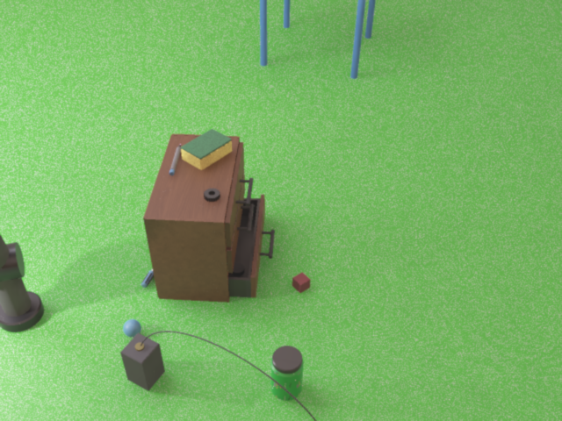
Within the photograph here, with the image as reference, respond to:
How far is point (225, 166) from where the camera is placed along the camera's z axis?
152.1 centimetres

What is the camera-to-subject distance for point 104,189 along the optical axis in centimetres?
187.9

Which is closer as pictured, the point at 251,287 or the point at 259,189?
the point at 251,287

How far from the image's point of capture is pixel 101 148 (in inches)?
80.47

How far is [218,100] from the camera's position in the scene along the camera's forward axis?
2.289 metres

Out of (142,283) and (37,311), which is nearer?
(37,311)

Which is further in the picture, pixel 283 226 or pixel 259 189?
pixel 259 189

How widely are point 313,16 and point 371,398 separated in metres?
2.046

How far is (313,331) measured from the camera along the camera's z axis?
1.481m

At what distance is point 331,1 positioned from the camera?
3017 mm

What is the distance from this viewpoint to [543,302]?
5.122ft

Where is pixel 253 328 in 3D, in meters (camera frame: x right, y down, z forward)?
(-0.068, 0.291, 1.485)

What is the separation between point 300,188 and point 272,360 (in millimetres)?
737

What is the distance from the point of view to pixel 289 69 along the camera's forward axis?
97.57 inches

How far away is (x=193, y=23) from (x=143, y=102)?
0.712 metres

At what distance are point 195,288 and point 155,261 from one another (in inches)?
4.97

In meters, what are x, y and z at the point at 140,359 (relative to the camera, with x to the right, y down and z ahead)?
(-0.299, 0.318, 1.285)
